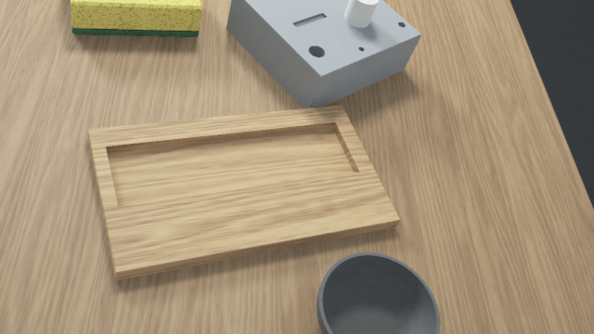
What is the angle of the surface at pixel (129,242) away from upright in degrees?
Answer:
90
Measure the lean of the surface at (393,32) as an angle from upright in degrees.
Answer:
90
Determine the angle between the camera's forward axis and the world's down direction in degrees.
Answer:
41
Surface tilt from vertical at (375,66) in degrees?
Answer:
0
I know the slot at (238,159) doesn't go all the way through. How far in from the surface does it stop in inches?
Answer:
0.3
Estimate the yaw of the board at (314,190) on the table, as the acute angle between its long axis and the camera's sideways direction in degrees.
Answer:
20
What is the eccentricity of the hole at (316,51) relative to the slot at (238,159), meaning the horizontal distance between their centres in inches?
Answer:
4.5
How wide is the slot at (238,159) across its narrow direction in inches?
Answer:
2.1
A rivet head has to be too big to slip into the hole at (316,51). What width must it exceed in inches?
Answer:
0.6
